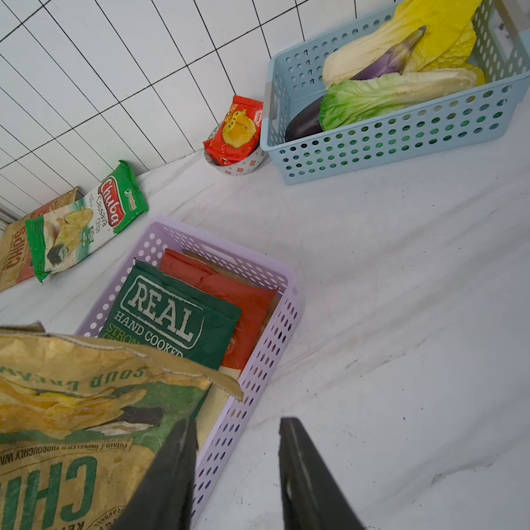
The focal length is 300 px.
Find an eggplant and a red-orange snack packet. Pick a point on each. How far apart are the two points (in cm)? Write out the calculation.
Eggplant: at (305, 126), depth: about 44.0 cm
Red-orange snack packet: at (235, 142), depth: about 48.9 cm
Offset across the image: about 10.5 cm
Depth offset = 48.9 - 44.0 = 4.9 cm
Straight-line distance = sqrt(offset across the image^2 + depth offset^2) = sqrt(10.5^2 + 4.9^2) = 11.6 cm
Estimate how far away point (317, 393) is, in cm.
32.1
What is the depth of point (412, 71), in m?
0.367
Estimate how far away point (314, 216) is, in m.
0.423
